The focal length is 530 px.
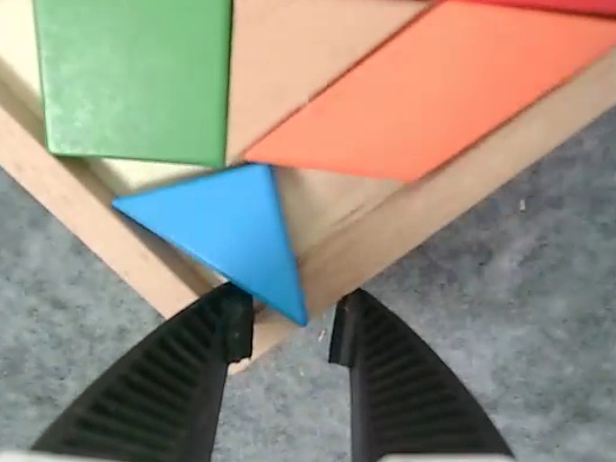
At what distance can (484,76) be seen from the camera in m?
0.106

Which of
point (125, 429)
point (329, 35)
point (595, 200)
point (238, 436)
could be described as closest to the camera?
point (125, 429)

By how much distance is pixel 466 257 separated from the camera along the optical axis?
0.132 meters

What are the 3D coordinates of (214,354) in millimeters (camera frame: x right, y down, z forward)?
(-18, 24, 104)

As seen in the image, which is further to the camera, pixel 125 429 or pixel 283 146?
pixel 283 146

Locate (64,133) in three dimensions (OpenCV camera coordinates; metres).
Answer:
(-0.052, -0.021, 0.113)

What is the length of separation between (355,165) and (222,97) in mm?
32

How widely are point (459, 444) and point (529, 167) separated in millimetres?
67

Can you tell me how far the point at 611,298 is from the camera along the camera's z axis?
13.6 centimetres

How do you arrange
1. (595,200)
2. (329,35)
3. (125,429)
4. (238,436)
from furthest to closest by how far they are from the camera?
(238,436), (595,200), (329,35), (125,429)

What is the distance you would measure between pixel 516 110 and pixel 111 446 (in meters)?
0.096

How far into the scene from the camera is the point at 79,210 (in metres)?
0.120

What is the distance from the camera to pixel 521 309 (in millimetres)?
138

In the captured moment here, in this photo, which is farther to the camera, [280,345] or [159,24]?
[280,345]

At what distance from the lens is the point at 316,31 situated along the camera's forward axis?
104mm

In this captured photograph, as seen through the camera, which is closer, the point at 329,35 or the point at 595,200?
the point at 329,35

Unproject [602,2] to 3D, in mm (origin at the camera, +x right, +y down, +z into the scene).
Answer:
(56, -43, 100)

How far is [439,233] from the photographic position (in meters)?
0.130

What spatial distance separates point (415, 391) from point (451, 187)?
0.148 ft

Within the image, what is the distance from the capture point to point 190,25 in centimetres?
10.4

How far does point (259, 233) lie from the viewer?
118mm

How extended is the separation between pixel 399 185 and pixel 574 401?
0.082 metres
